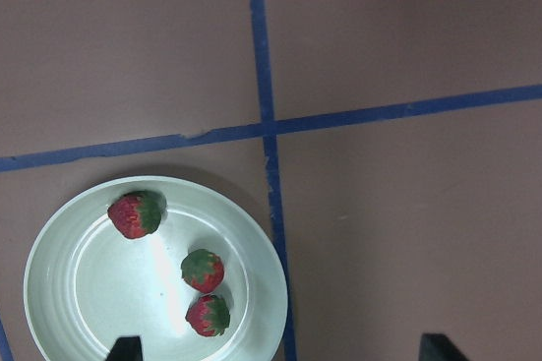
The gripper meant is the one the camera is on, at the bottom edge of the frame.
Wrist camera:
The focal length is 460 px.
Q: what sideways move puts the gripper in line with the plate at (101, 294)? Use centimetres.
A: left: 13.0
Q: How far forward is the plate, measured from the fingertips along where the gripper points? Use centimetres. Digits only.
A: 19.3
